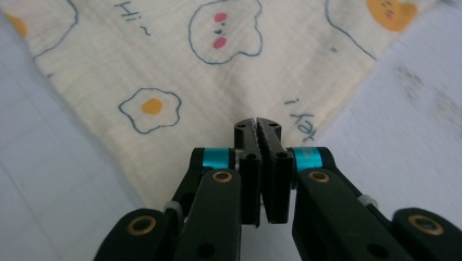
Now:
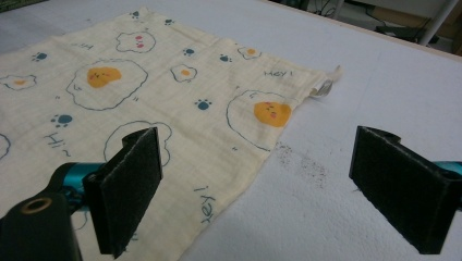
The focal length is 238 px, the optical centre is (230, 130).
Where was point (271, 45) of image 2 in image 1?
out of view
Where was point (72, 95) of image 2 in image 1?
out of view
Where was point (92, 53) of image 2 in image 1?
out of view
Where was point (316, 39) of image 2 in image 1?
out of view
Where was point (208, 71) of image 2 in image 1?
out of view
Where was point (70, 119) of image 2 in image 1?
out of view
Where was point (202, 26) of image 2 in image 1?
out of view
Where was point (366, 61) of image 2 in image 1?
out of view
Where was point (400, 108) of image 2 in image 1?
out of view
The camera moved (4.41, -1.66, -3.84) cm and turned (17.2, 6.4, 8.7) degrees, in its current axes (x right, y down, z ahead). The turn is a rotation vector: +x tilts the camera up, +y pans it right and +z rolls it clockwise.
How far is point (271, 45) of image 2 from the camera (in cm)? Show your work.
Match in image 1: out of view, so can't triangulate
Depth by eye ≈ 31.5 cm
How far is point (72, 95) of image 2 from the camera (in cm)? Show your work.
Match in image 1: out of view, so can't triangulate
Depth by eye ≈ 22.3 cm
